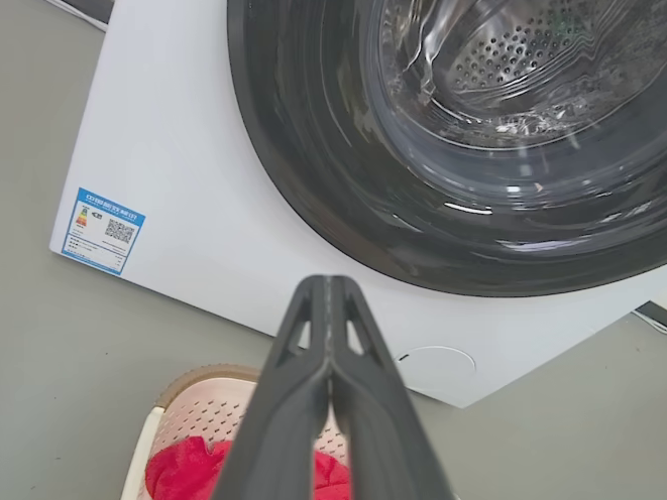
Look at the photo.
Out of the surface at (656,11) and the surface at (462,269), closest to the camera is the surface at (656,11).
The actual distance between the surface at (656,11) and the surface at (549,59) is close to 3.4 in.
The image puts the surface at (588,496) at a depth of 30.6 in.
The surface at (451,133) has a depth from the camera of 17.8 in.
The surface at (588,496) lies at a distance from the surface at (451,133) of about 25.9 in.
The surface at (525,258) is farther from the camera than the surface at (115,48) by 4.4 in.
